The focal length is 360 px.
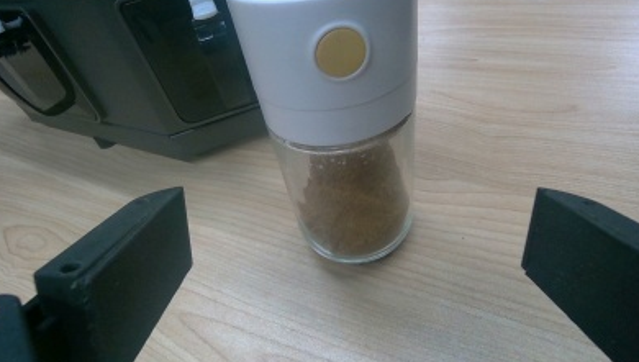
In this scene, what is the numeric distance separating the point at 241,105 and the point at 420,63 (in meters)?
0.183

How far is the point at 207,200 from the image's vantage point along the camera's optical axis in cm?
22.7

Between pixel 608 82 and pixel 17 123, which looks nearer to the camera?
pixel 608 82

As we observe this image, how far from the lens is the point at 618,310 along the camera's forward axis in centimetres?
6.7

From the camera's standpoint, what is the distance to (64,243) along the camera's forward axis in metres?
0.217

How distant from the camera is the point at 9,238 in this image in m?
0.228

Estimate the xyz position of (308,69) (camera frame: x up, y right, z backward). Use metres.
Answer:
(0.031, -0.003, -0.099)

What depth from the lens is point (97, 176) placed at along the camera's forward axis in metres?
0.266

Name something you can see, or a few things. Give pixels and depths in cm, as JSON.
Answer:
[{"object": "white-capped shaker", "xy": [346, 118], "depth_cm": 10.9}, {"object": "round yellow button", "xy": [343, 51], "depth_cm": 9.5}]

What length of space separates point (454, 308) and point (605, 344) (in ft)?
0.277

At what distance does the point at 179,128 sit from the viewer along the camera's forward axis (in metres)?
0.233

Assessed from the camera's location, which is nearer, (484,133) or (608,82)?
(484,133)

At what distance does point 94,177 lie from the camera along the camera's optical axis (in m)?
0.264

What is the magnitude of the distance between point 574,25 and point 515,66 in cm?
10.9

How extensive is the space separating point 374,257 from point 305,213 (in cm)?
4.0

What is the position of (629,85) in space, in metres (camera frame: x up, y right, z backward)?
(0.069, 0.226, -0.254)

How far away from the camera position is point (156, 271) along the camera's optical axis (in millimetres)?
76

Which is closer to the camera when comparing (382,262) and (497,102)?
(382,262)
